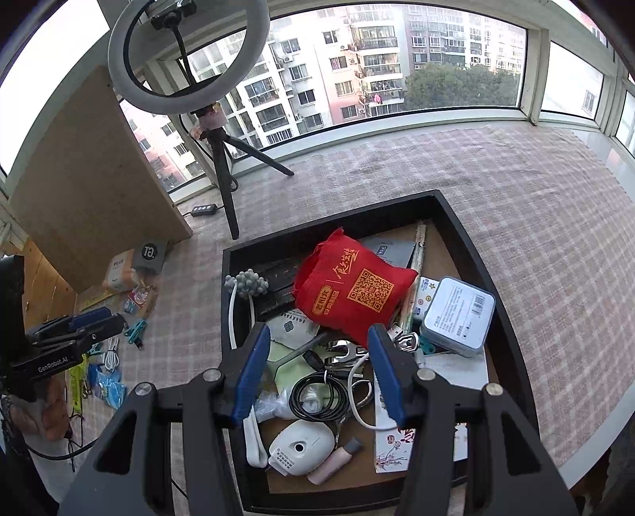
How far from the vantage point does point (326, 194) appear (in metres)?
0.39

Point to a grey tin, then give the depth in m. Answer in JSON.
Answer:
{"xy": [458, 315], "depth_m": 0.203}

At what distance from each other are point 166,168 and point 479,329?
2.203 ft

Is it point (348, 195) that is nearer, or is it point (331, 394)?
point (331, 394)

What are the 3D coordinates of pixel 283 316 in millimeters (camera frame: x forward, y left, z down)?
(286, 44, 64)

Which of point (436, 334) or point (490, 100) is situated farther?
point (490, 100)

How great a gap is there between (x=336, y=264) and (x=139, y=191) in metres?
0.36

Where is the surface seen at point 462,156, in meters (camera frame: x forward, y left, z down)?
(0.384, -0.274, -0.207)

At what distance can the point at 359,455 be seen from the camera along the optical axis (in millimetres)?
194

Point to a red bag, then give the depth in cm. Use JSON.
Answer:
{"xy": [354, 294], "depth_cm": 22.5}

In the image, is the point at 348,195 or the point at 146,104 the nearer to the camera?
the point at 146,104

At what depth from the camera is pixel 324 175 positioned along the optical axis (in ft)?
1.38

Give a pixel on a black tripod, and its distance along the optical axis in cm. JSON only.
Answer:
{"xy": [226, 178], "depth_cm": 33.9}

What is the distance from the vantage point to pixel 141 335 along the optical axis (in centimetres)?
32.8

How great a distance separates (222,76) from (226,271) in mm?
259

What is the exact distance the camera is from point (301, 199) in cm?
40.0

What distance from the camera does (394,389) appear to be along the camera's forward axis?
0.239 feet

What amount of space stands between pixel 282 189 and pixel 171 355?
0.34 meters

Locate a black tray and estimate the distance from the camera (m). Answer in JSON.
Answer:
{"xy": [467, 249], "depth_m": 0.246}

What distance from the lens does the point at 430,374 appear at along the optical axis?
73 millimetres

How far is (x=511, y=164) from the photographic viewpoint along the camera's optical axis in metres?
0.35
